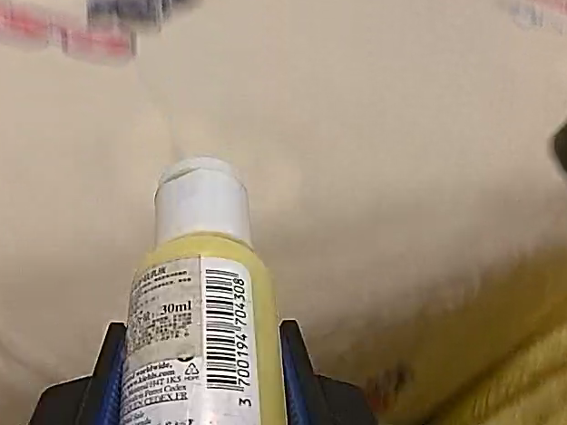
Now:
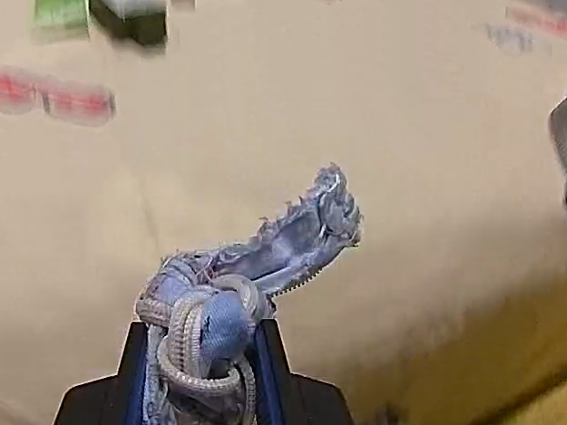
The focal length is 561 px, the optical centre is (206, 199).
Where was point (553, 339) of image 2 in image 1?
[555, 310]
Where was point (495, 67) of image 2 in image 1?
[508, 38]
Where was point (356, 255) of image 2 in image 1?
[380, 209]
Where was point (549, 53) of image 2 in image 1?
[559, 30]
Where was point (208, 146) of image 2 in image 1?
[232, 91]
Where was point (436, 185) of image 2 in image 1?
[457, 145]
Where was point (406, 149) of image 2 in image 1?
[427, 108]
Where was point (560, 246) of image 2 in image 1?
out of view
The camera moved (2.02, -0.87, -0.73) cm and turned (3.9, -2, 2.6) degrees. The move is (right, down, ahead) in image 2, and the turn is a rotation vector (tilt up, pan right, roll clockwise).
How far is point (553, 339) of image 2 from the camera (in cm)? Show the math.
Same point in image 1: (555, 310)
Lens distortion: too large to triangulate
Estimated depth ≈ 34.5 cm
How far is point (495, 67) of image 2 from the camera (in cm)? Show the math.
Same point in image 1: (508, 38)
Lens distortion: too large to triangulate
Estimated depth ≈ 41.9 cm
